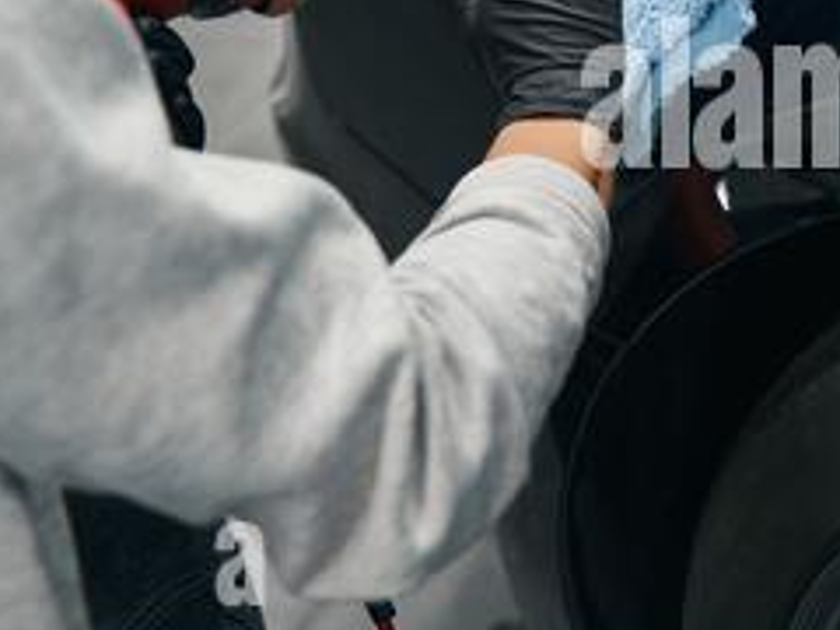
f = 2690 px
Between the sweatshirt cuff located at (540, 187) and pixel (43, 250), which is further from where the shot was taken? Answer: The sweatshirt cuff located at (540, 187).
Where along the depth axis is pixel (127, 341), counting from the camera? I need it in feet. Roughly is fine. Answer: About 4 ft.
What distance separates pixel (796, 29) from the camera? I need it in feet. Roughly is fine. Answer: About 5 ft.
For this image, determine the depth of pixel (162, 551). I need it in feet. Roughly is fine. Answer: About 5 ft.
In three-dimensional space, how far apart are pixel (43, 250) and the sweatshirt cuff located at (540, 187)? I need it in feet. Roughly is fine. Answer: About 1 ft.
